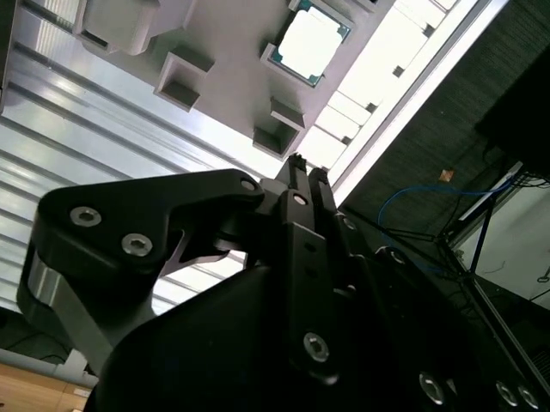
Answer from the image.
Prompt: Estimate depth: the cpu at (311,45).
Response: 0.280 meters

Prompt: quick q: the spot at (422,225) under 1 meter from the cam?
Response: no

Prompt: Say which is more distant from the camera: the spot at (420,240) or the spot at (24,148).
Response: the spot at (420,240)

